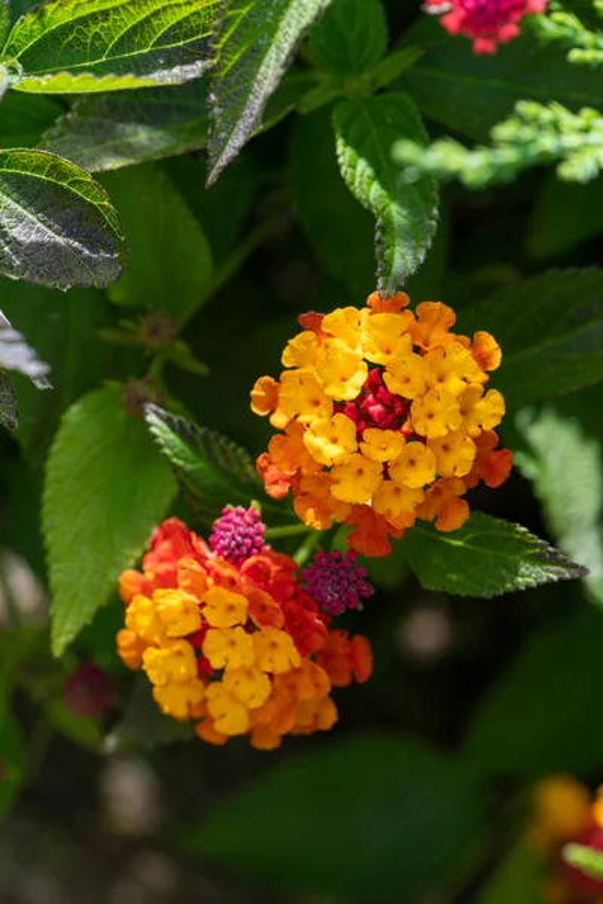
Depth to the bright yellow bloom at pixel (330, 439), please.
24.7 cm from the camera.
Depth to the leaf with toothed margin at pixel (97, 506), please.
28.9 cm from the camera.
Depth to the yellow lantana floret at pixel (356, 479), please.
24.6 cm from the camera.
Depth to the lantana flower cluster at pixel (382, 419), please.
24.9 cm from the camera.
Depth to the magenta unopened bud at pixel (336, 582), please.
25.7 cm from the camera.
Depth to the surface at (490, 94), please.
29.2 cm from the camera.
